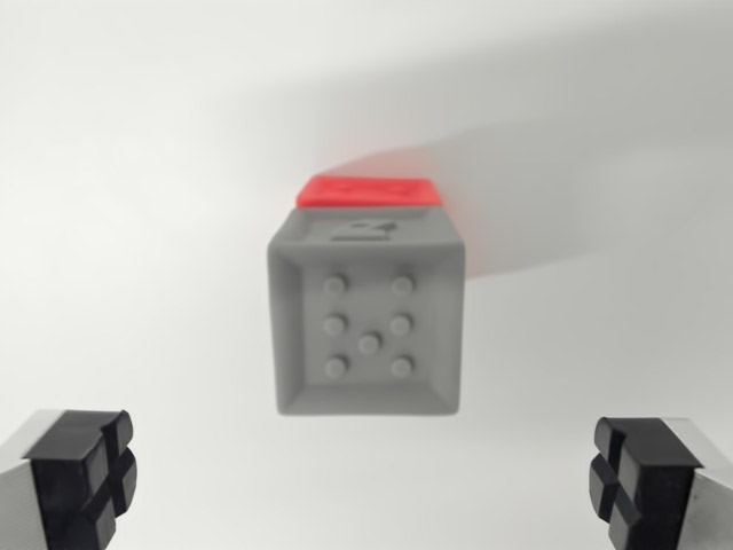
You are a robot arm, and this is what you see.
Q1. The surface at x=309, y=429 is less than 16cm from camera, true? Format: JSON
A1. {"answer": false}

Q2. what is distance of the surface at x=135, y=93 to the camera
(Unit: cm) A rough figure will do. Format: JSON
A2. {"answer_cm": 25}

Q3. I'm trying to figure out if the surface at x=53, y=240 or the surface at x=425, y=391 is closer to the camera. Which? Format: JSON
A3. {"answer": "surface at x=425, y=391"}

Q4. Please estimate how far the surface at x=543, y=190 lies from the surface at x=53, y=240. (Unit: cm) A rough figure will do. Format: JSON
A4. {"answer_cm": 23}

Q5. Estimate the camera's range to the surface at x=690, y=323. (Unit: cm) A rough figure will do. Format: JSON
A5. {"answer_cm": 28}

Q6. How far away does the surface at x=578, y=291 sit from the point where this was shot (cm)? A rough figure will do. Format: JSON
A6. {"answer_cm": 28}

